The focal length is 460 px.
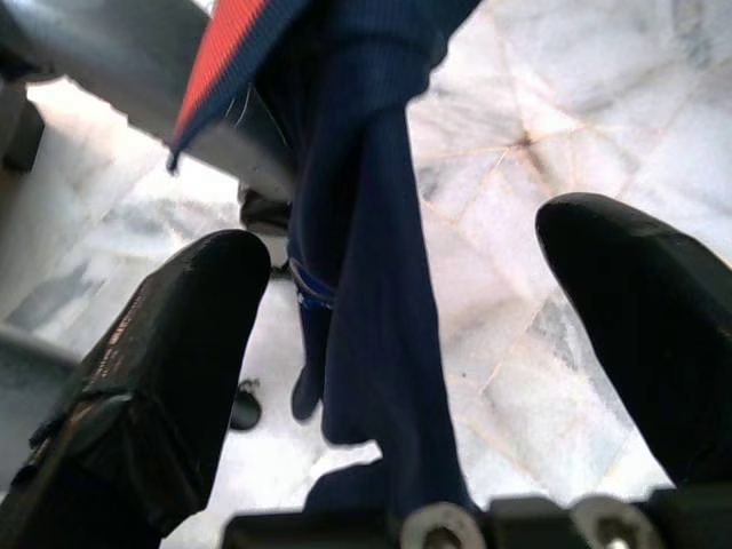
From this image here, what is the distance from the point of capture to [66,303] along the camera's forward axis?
0.829 m

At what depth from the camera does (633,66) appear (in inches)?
39.02

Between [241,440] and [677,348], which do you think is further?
[241,440]

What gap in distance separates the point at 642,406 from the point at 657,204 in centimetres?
98.0

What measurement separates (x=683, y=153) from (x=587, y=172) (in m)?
0.207

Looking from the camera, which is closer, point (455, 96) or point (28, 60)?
point (28, 60)

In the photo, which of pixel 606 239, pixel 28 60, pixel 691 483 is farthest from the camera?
pixel 28 60

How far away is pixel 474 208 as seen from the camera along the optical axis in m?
0.888

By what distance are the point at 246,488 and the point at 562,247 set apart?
74.8 cm

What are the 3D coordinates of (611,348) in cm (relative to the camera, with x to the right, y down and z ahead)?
(4.3, 1.4, 8.1)

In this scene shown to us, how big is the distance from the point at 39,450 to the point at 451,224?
85.2cm

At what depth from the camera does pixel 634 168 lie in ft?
3.000

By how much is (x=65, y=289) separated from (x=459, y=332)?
28.23 inches

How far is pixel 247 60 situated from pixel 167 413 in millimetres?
59

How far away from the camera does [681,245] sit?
0.239 ft

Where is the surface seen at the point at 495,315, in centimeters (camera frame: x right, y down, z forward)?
(23.1, 8.3, 82.4)

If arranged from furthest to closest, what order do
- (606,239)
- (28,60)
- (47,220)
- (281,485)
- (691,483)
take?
(47,220) → (281,485) → (28,60) → (606,239) → (691,483)

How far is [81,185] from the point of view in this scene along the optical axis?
2.940ft

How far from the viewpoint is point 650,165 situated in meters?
0.917

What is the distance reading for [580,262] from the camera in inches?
3.59

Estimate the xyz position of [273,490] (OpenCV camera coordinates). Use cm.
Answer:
(-14.5, 34.7, 71.8)

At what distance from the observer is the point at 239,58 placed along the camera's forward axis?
0.080 meters
